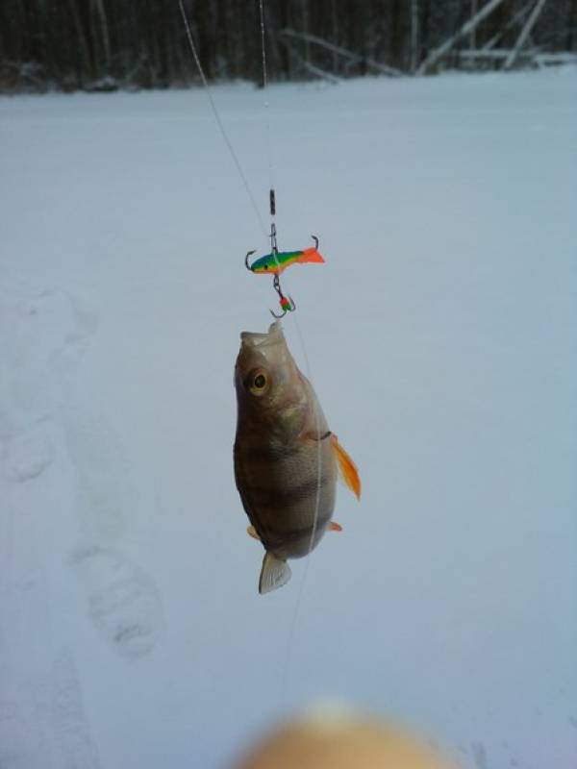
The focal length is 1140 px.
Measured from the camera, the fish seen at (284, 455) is 57.2cm away.
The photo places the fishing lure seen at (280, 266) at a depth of 58.4cm.
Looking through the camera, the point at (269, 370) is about 56.1cm away.
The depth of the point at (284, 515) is 57.8cm.
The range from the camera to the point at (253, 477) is 57.7cm.
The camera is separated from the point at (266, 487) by 57.5cm.
